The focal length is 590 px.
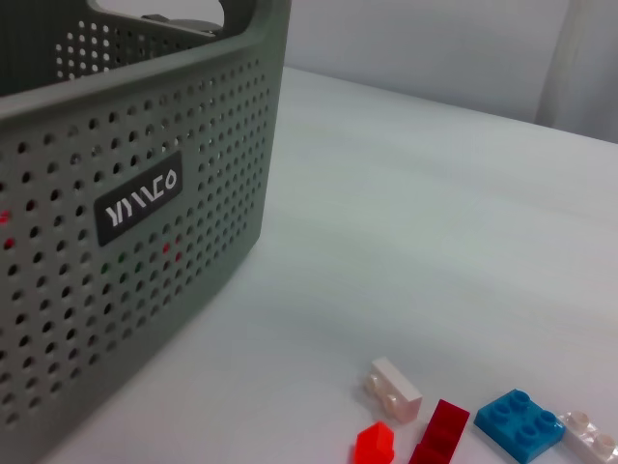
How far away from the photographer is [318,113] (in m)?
0.699

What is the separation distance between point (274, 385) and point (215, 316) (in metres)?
0.064

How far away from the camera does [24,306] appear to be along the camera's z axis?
20.6 centimetres

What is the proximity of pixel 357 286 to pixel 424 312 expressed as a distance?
0.047 m

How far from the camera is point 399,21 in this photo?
789 millimetres

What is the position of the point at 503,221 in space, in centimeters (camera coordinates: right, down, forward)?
(17.0, -1.2, 50.1)

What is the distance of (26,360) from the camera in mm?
216

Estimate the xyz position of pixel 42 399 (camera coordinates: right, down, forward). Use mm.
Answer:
(-101, 64, 230)

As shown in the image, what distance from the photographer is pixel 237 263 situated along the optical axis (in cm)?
37.5

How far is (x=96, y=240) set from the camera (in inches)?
8.96

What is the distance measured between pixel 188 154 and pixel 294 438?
0.464 feet

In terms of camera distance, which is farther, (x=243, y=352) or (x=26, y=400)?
(x=243, y=352)

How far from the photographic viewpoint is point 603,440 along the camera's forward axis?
0.946 ft

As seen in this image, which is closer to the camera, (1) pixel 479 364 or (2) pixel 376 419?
(2) pixel 376 419

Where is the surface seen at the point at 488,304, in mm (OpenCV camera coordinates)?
(123, 45, 394)

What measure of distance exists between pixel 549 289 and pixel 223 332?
234mm

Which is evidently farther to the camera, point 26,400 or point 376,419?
point 376,419

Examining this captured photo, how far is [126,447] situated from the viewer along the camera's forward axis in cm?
26.3

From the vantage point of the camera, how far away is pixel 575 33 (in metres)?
0.722

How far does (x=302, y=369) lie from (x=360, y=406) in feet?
0.122

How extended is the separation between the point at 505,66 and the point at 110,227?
66.7 centimetres

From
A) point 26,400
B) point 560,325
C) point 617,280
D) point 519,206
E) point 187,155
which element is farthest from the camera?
point 519,206

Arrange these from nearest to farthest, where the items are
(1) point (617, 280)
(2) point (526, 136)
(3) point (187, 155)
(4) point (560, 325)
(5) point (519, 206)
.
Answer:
(3) point (187, 155) → (4) point (560, 325) → (1) point (617, 280) → (5) point (519, 206) → (2) point (526, 136)
